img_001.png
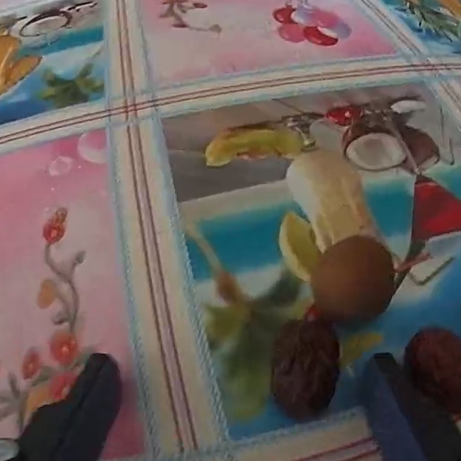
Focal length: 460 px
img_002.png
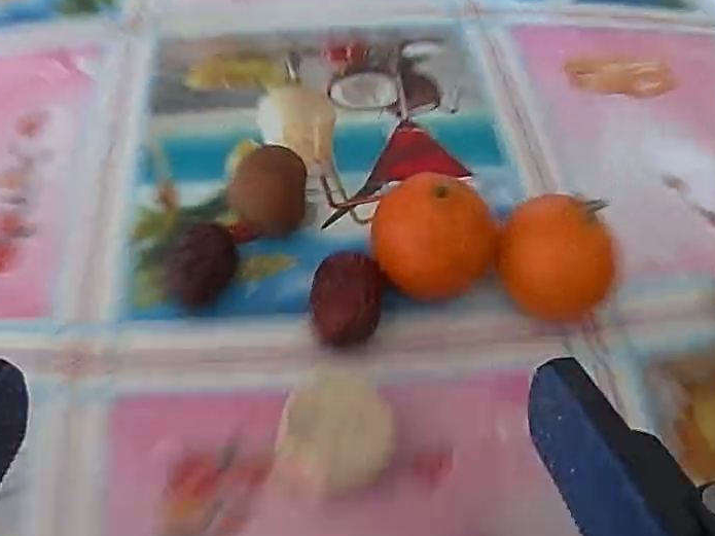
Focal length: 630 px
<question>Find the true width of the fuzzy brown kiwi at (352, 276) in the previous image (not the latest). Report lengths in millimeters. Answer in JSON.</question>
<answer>{"value_mm": 24}</answer>
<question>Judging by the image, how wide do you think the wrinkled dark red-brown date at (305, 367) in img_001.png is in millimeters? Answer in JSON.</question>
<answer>{"value_mm": 18}</answer>
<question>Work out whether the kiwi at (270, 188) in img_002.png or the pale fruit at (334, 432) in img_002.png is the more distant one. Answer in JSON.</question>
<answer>{"value": "kiwi"}</answer>
